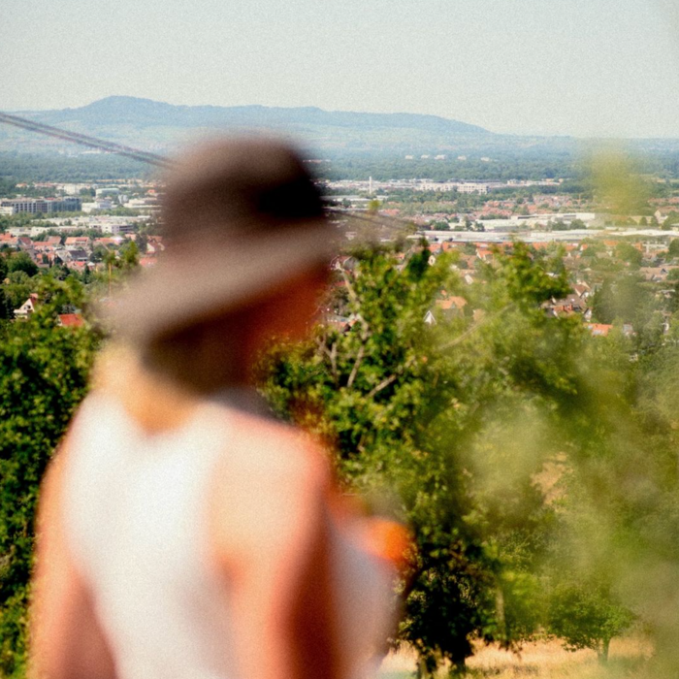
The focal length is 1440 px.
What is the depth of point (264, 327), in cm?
196.2
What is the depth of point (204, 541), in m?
1.861
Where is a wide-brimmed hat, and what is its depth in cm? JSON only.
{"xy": [227, 236], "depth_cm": 195.4}
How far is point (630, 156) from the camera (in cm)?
250.1
